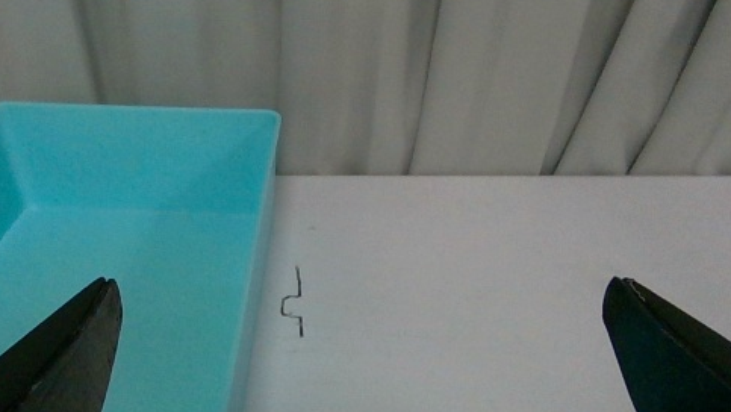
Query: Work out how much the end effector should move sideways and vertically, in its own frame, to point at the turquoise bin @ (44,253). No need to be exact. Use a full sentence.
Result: Aligning the claw with the turquoise bin @ (44,253) in the end effector's frame takes 215 mm left and 244 mm down.
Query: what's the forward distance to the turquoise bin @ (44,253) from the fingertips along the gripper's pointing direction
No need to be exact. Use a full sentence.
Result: Along the gripper's pointing direction, the turquoise bin @ (44,253) lies ahead of the fingertips by 306 mm.
